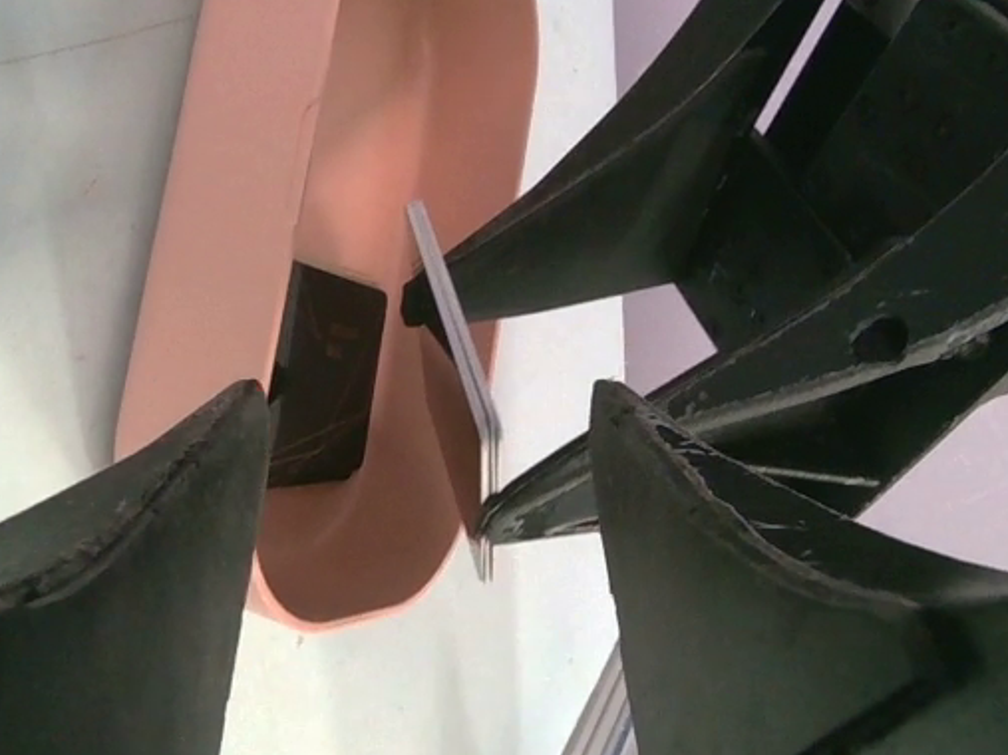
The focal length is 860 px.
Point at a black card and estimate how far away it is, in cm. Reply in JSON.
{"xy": [329, 374], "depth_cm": 23.4}
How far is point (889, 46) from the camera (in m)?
0.165
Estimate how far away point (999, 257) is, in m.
0.133
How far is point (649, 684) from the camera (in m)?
0.105
